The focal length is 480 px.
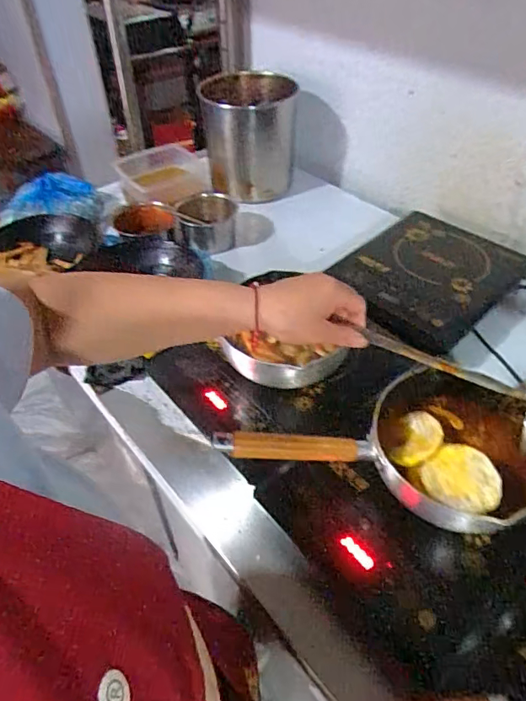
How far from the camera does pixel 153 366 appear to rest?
76.2cm

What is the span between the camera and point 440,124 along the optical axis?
3.761ft

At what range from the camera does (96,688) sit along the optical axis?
22.8 cm

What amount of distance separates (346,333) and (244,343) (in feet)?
0.743

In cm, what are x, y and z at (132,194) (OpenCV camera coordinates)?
(-30.5, -36.6, 111.9)

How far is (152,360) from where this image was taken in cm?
75.8

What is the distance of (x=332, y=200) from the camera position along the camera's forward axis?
1.295 metres

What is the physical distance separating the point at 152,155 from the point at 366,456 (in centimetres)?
107.5

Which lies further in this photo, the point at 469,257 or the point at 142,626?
the point at 469,257

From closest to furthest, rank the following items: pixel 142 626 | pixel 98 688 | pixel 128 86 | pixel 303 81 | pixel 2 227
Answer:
pixel 98 688 < pixel 142 626 < pixel 2 227 < pixel 128 86 < pixel 303 81

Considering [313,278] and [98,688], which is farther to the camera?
[313,278]

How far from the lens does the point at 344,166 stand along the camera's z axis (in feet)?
4.882

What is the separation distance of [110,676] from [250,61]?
7.808 ft

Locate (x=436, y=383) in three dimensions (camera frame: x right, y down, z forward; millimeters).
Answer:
(219, 42, 603)

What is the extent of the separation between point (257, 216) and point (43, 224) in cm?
49.5

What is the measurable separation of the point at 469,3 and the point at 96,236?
0.803 metres

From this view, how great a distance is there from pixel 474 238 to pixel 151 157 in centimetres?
85.2

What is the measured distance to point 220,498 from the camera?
664mm

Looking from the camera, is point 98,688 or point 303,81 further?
point 303,81

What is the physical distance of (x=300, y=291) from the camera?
1.430 feet

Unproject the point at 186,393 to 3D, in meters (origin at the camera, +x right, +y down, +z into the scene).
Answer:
(-0.117, 0.065, 0.730)

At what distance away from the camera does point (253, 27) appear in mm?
1867

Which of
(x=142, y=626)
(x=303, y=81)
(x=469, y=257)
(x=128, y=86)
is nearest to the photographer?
(x=142, y=626)
